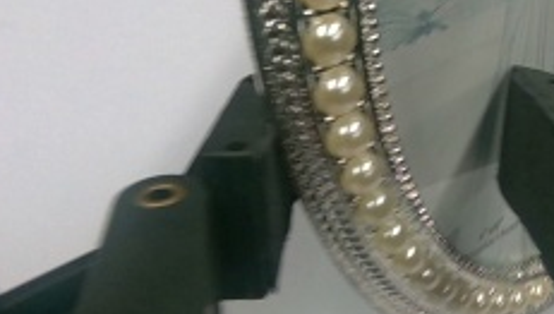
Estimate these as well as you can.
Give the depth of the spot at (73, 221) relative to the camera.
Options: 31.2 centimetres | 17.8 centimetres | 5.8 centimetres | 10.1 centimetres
17.8 centimetres
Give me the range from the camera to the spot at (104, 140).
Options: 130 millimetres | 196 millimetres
196 millimetres
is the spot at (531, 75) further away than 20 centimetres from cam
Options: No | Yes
No
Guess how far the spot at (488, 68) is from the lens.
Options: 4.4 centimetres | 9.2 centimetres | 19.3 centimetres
9.2 centimetres
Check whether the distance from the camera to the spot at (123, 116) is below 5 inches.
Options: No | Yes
No
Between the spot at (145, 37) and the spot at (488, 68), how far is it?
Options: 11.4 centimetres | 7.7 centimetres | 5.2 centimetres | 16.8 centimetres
16.8 centimetres
